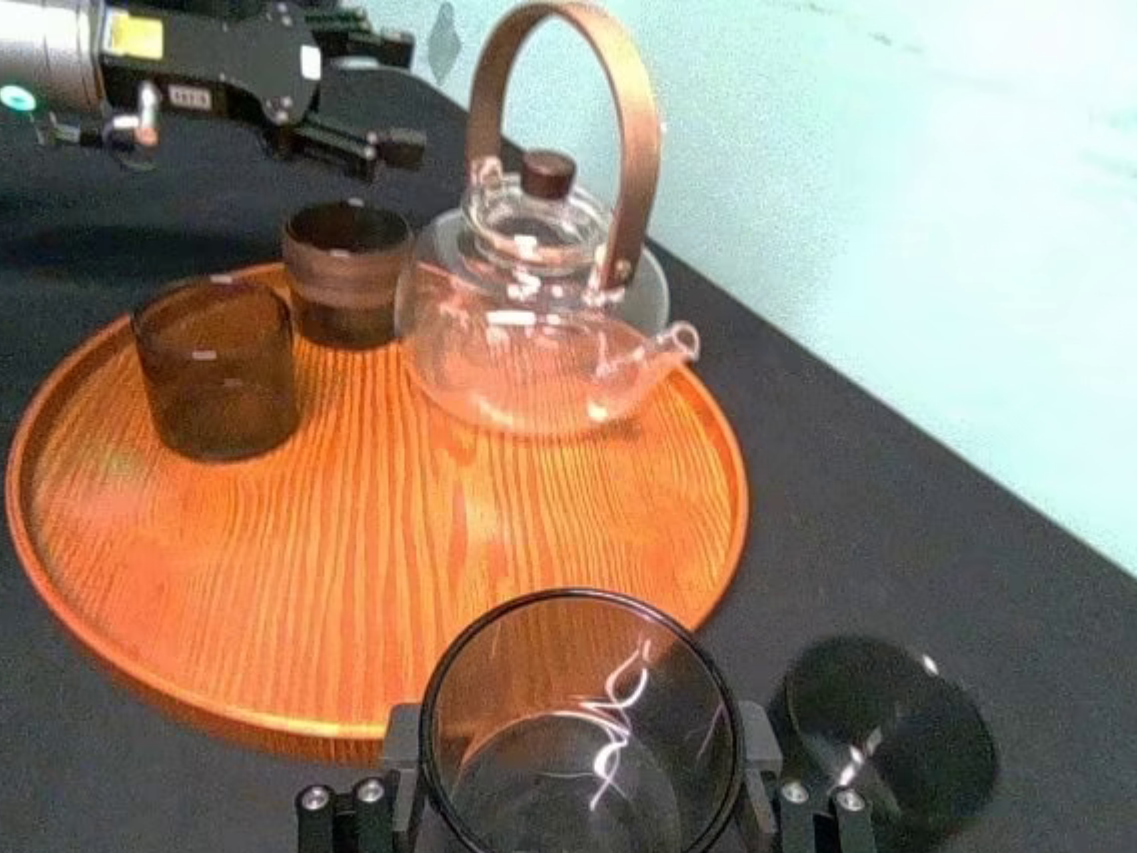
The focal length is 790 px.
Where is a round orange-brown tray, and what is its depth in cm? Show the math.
Pixel: (375, 541)
Edges: (6, 516), (730, 583)
Apparent size = √((730 − 6)² + (583 − 516)²) = 727 px
Actual size ≈ 28.5 cm
Distance from the camera = focal length × actual size / apparent size = 790 × 28.5 / 727 = 31.0 cm
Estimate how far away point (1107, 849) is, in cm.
27.9
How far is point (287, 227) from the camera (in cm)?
41.3
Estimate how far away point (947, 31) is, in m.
0.401
